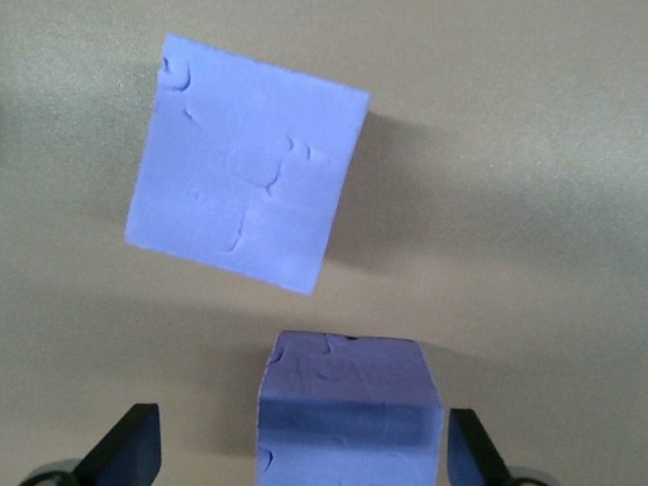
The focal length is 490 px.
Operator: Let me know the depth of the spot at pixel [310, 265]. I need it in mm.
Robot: 146
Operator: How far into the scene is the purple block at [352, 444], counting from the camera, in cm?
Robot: 15.8
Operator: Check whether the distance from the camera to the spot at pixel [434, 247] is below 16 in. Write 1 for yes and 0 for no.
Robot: 1
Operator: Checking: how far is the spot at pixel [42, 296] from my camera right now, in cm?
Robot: 21.3
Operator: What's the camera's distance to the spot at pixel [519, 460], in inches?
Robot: 8.6
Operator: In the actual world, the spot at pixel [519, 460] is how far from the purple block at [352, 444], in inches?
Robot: 4.2
